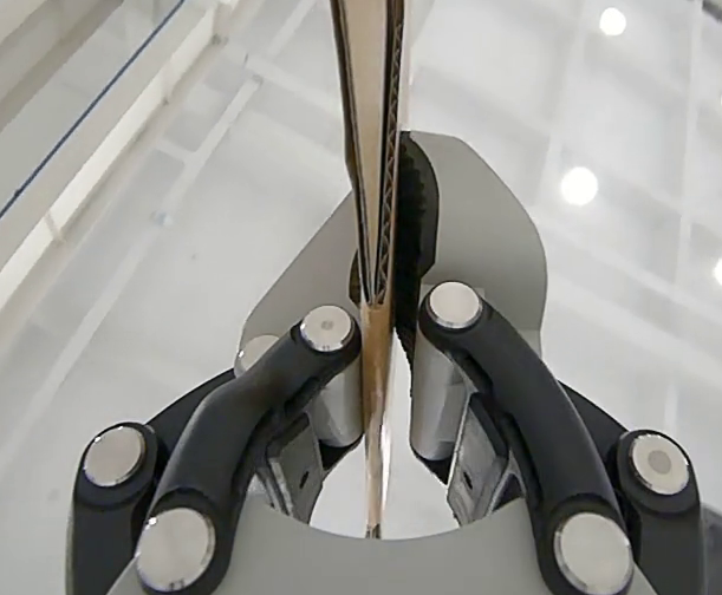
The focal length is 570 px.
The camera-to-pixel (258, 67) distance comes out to 3.48 m.
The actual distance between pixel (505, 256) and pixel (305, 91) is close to 3.68 m.
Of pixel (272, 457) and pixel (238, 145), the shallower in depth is pixel (272, 457).
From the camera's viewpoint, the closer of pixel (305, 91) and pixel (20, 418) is pixel (20, 418).
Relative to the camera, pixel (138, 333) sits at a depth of 3.03 m.
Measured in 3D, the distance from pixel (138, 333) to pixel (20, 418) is 0.58 m.
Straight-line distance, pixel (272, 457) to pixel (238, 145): 3.48 m.
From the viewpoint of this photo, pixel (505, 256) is 0.10 m away.
